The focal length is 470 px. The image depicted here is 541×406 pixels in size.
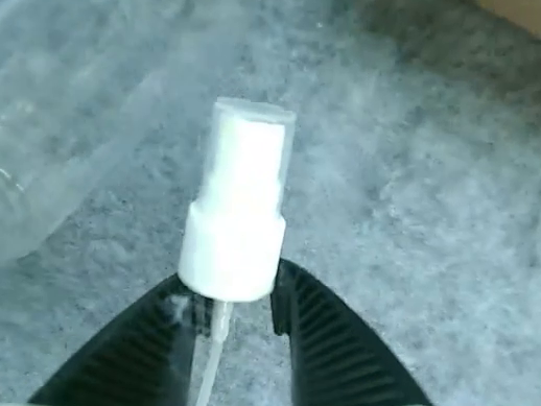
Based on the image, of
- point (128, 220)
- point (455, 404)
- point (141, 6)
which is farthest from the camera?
point (455, 404)

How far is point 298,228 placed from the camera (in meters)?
0.143

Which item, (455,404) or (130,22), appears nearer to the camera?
(130,22)

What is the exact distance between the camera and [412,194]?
0.138 m

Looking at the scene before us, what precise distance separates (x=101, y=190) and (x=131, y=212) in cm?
1.1

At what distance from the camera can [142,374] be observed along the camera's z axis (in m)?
0.087

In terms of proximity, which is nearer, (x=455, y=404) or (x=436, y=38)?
(x=436, y=38)

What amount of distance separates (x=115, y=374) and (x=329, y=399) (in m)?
0.039

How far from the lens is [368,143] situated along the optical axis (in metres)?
0.134

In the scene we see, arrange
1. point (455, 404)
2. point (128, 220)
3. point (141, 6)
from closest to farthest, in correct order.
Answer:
point (141, 6)
point (128, 220)
point (455, 404)

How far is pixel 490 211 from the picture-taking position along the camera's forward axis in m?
0.139

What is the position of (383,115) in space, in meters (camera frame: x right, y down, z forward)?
(0.032, -0.024, 0.131)

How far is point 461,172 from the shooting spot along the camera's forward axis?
13.6 centimetres

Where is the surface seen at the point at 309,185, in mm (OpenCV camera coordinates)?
(12, -5, 138)

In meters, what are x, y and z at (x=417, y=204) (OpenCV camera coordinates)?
(0.043, 0.000, 0.139)

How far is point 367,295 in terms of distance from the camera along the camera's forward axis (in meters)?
0.150

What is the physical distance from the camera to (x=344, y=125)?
132 millimetres

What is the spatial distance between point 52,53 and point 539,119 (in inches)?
5.29

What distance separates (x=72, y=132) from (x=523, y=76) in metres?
0.126

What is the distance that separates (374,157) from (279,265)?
4.3 cm

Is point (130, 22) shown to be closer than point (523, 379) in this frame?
Yes

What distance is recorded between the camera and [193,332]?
0.347 feet

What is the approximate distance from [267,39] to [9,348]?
0.132m
